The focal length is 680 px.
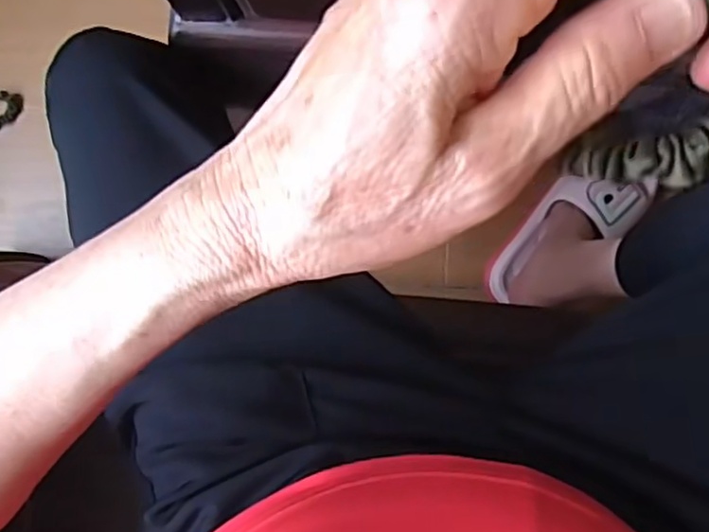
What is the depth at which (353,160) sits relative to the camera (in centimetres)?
15.8

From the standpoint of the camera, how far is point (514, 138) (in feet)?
0.522

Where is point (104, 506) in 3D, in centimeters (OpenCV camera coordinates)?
(-22.5, 21.7, 57.5)

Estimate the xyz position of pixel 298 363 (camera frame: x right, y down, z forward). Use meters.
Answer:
(-0.035, 0.059, 0.403)

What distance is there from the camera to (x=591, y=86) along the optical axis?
16.0cm

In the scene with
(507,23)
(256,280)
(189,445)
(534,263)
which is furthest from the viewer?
(534,263)

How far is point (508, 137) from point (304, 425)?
0.276 metres

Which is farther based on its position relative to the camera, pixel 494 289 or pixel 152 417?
pixel 494 289

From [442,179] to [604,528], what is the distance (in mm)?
252

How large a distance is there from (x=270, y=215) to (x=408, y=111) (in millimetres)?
43

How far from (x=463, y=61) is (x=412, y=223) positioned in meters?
0.038

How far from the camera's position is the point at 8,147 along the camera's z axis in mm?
928

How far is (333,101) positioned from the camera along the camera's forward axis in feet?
0.521

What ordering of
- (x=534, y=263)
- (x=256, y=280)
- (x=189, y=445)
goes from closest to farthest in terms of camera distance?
(x=256, y=280), (x=189, y=445), (x=534, y=263)

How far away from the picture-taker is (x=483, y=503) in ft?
1.035

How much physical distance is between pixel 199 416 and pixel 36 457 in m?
0.170

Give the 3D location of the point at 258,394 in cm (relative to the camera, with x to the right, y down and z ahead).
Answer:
(-5.8, 7.7, 39.5)

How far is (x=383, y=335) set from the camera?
0.421 metres

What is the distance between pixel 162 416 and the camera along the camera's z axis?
40.9 centimetres

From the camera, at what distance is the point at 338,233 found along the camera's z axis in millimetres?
166

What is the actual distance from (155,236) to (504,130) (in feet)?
0.305

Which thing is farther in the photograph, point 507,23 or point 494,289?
point 494,289

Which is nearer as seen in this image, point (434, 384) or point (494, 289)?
point (434, 384)
